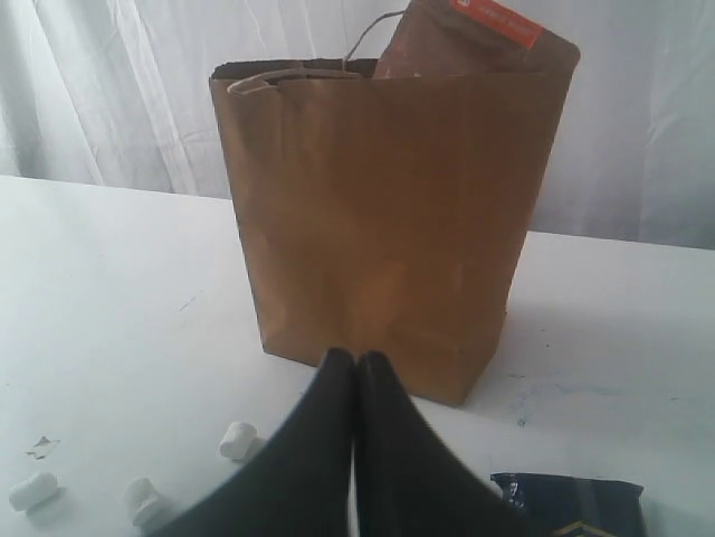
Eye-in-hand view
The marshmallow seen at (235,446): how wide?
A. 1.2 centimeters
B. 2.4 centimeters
B
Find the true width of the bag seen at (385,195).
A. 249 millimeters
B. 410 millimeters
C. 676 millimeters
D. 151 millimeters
A
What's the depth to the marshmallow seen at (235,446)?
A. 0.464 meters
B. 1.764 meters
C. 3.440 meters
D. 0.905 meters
A
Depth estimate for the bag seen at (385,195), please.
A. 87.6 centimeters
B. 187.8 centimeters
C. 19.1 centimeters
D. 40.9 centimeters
D
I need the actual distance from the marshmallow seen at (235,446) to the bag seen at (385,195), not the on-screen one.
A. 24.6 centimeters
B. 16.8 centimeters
A
